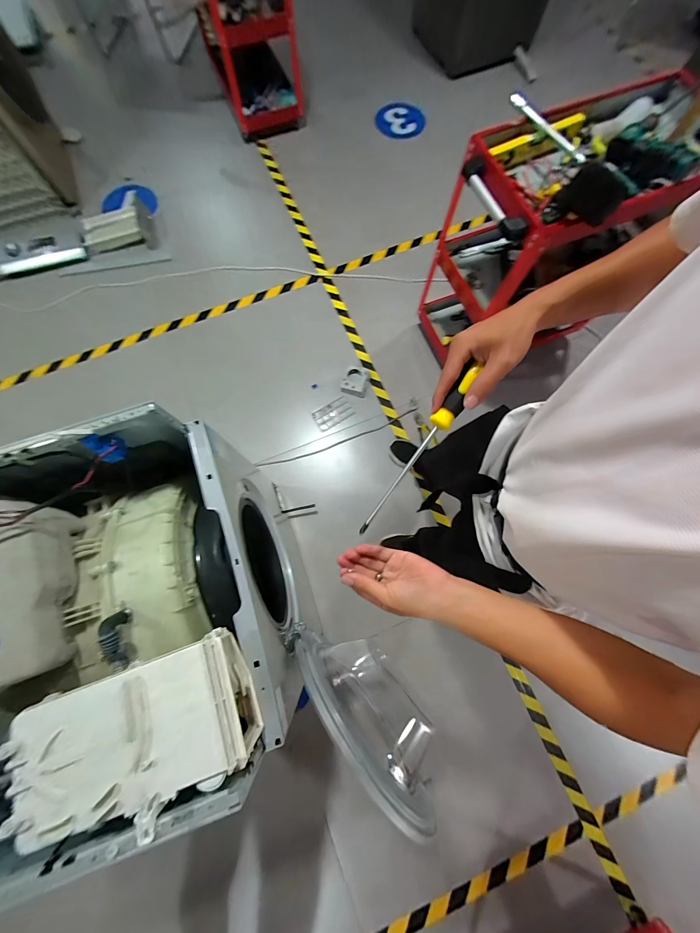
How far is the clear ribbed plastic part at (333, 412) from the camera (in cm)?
138.6
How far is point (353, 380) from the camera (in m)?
1.391
